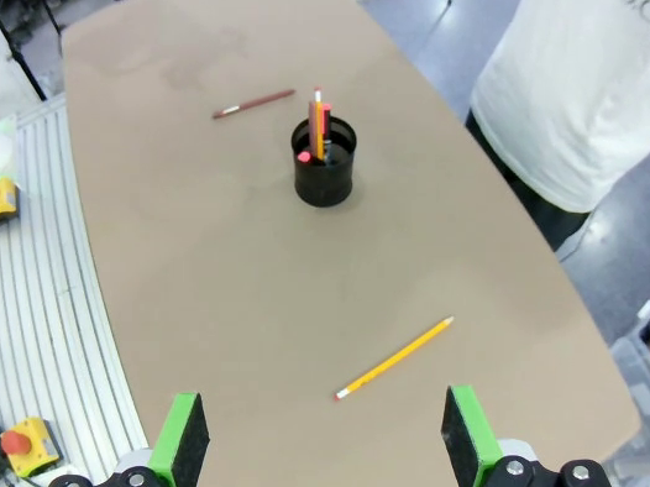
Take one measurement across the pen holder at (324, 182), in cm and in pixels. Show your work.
True size: about 7.2 cm
Edges: (295, 165), (352, 160)
Size in pixels = sqrt((352 - 295)^2 + (165 - 160)^2) = 57 px
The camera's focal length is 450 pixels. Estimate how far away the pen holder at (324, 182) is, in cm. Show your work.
Depth = focal length * true size / size in pixels = 450 * 7.2 / 57 = 56.8 cm
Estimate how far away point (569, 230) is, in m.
0.84
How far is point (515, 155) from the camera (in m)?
0.76
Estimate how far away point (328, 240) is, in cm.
60.1
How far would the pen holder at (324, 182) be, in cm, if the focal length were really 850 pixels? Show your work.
Depth = focal length * true size / size in pixels = 850 * 7.2 / 57 = 107.4 cm
